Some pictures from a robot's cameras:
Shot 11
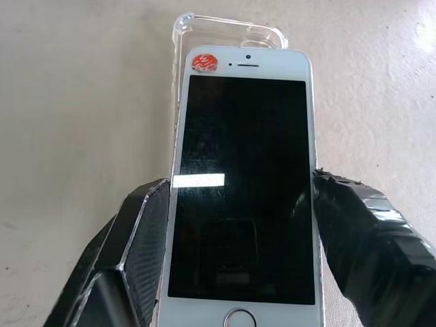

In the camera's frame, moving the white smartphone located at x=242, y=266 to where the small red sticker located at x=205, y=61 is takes 1 cm to the left, 8 cm up and 2 cm forward.
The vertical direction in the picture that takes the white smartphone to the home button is down.
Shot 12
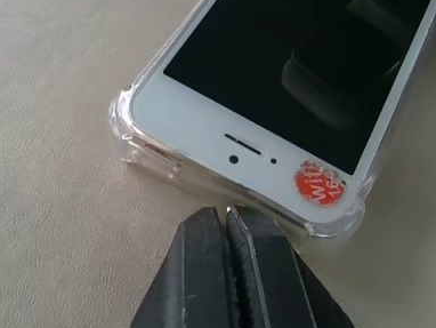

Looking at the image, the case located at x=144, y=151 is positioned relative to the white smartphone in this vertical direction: down.
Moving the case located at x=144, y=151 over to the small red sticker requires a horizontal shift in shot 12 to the right.
